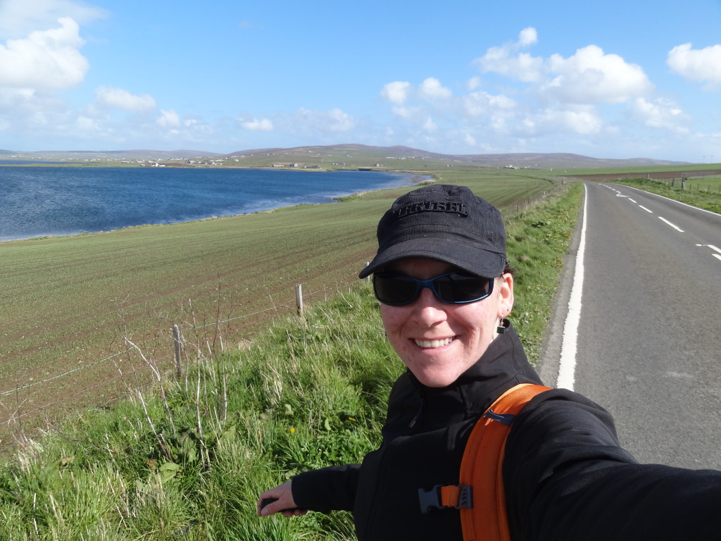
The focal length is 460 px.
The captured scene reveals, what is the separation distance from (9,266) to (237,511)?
24299 millimetres

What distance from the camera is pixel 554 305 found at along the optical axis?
7398 millimetres

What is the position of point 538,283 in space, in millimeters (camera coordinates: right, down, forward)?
(3241, 237, 8406)

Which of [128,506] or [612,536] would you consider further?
[128,506]

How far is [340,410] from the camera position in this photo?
3689 mm

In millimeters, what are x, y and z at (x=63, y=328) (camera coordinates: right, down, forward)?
(-7997, 1562, 12445)

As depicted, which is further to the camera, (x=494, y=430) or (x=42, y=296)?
(x=42, y=296)

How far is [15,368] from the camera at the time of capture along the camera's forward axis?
995 cm

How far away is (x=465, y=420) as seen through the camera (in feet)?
4.26

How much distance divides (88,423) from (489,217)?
179 inches

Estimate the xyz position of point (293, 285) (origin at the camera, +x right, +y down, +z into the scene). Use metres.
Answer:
(-2.24, 0.50, 15.41)

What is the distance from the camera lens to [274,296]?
14.0m

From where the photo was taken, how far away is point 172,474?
3162 millimetres

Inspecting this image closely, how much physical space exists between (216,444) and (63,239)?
3610 centimetres

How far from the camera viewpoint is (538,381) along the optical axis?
1458 millimetres

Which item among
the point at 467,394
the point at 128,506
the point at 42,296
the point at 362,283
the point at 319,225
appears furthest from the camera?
the point at 319,225

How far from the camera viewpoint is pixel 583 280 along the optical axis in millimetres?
9102

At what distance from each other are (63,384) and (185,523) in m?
7.62

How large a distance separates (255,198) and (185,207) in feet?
50.3

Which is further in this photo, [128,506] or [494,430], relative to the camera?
[128,506]

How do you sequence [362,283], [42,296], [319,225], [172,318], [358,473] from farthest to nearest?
[319,225] → [42,296] → [172,318] → [362,283] → [358,473]

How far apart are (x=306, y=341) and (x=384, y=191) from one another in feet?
233

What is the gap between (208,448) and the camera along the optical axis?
3.35 m
